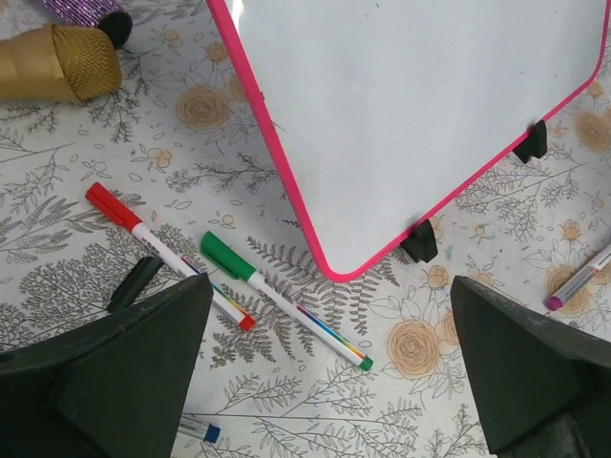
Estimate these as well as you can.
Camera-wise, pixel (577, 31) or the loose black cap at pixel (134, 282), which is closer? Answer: the loose black cap at pixel (134, 282)
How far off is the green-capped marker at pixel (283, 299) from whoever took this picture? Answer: 27.3 cm
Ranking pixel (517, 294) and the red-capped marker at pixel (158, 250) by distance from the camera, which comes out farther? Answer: pixel (517, 294)
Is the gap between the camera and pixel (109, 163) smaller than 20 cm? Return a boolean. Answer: false
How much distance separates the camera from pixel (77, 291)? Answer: 26.5 cm
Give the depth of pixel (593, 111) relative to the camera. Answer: 39.2 cm
